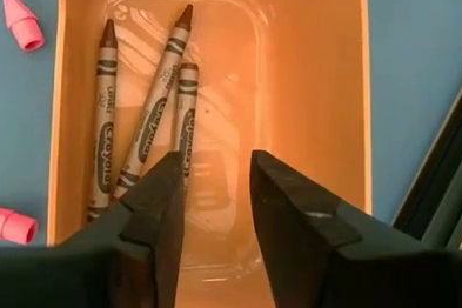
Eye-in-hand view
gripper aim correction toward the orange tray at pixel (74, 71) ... 5 centimeters to the left, 2 centimeters up
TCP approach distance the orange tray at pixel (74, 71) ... 4 centimeters
